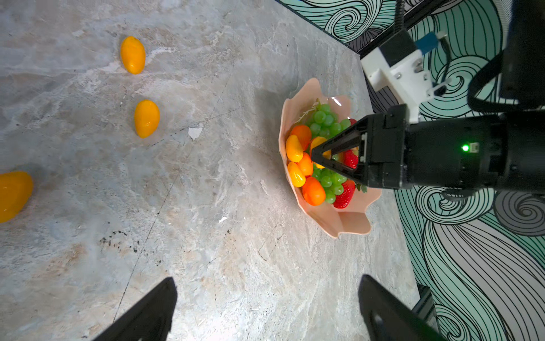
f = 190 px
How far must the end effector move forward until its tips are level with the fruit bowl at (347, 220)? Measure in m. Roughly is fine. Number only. 0.19
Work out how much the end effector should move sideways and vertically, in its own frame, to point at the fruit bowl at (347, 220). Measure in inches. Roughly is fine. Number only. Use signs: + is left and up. [-5, -5]
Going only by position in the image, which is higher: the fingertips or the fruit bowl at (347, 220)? the fruit bowl at (347, 220)
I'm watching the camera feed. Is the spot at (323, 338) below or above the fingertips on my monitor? below
